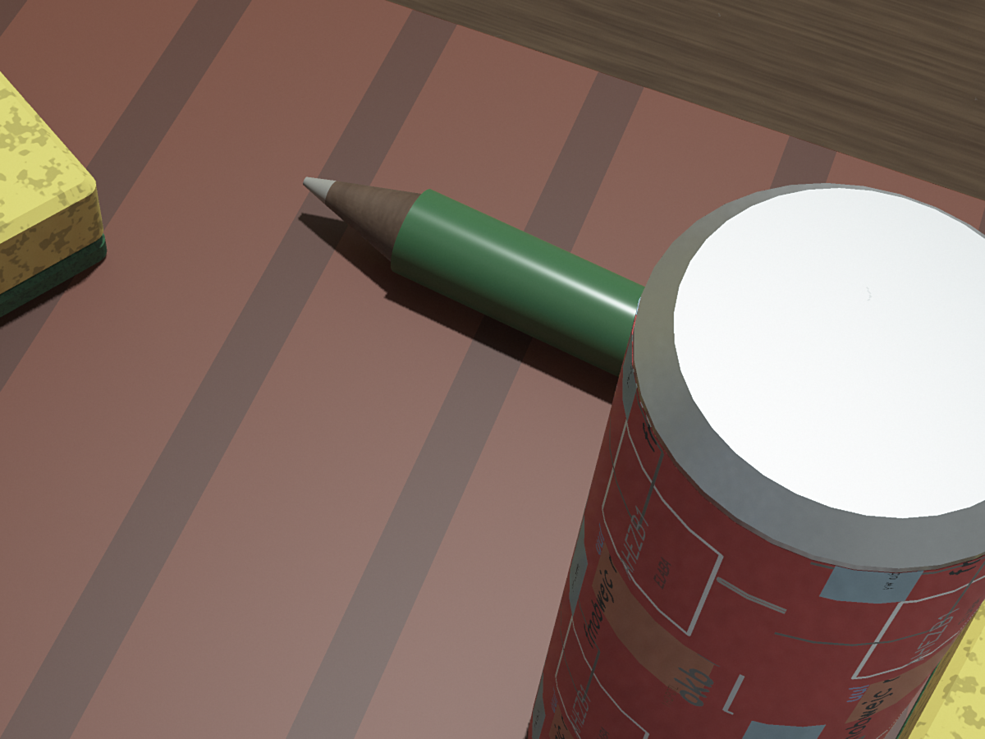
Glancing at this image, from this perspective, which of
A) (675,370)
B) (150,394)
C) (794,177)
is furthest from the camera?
(794,177)

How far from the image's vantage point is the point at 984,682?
291 millimetres

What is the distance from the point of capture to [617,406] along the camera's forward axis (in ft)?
0.703

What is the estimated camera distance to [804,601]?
0.199 metres

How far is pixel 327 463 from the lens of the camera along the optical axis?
34.1 centimetres

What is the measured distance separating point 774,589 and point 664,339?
3.1 centimetres

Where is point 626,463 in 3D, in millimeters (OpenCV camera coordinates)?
(16, 11, 211)

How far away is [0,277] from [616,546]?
16.8 cm

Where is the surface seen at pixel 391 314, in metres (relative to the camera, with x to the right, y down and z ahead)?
(-0.021, -0.011, 0.361)

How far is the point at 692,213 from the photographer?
0.381 metres

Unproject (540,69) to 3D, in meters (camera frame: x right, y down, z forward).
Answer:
(0.011, -0.068, 0.401)

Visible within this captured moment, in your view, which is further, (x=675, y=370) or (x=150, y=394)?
(x=150, y=394)

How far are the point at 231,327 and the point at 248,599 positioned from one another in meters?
0.060

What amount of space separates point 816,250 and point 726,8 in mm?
1115

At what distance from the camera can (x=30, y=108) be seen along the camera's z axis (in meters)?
0.353

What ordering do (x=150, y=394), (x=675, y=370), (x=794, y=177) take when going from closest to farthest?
(x=675, y=370), (x=150, y=394), (x=794, y=177)

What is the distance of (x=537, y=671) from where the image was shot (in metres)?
0.321

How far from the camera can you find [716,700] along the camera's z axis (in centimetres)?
22.7

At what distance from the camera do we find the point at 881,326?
203mm

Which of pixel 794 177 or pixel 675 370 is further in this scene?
pixel 794 177

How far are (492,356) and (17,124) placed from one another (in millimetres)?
105

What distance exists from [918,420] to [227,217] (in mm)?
206

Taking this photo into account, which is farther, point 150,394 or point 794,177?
point 794,177
